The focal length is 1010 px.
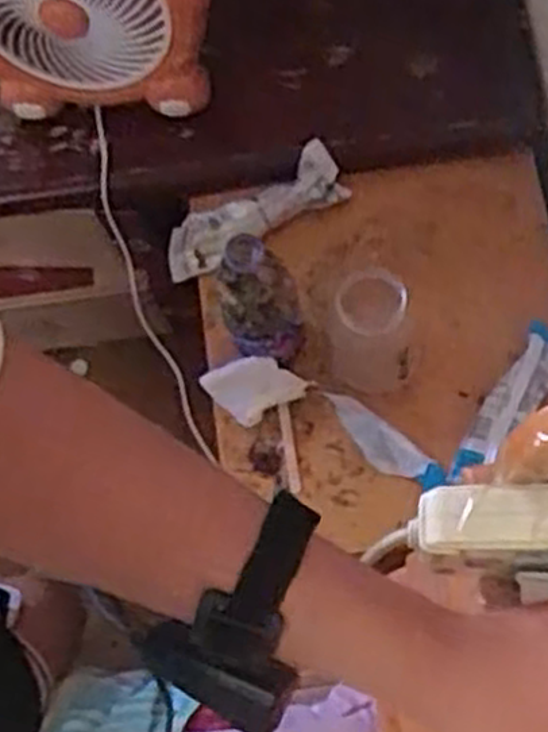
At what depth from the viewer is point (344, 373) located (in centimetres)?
95.7

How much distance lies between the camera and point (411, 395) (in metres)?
0.976

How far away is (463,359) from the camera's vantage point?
973mm

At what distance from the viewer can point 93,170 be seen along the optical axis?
1088mm

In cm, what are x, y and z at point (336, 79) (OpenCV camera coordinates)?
(6.9, -29.0, 108.0)

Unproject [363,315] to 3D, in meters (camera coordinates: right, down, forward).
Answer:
(0.079, -0.042, 0.879)

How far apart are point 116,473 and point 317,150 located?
2.196ft

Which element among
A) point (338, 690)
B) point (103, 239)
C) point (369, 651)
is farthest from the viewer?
point (103, 239)

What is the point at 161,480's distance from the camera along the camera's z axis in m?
0.423

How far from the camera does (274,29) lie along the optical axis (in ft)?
3.583

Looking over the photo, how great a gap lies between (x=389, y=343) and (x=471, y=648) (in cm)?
49.2

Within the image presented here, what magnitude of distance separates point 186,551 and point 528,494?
0.511 ft

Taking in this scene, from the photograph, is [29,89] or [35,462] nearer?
[35,462]

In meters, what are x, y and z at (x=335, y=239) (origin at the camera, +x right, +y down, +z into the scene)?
(0.064, -0.124, 1.035)

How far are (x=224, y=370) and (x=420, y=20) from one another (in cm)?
42.0

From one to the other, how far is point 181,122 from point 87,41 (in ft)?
0.406

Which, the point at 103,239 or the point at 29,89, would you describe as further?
the point at 103,239

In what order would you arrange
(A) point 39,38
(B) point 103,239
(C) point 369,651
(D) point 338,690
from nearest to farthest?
(C) point 369,651 → (D) point 338,690 → (A) point 39,38 → (B) point 103,239

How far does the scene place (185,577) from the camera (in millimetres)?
422

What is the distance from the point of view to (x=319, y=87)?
1081 millimetres

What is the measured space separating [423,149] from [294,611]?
2.414ft

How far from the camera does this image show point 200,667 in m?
0.454

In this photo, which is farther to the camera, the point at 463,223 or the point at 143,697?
the point at 463,223
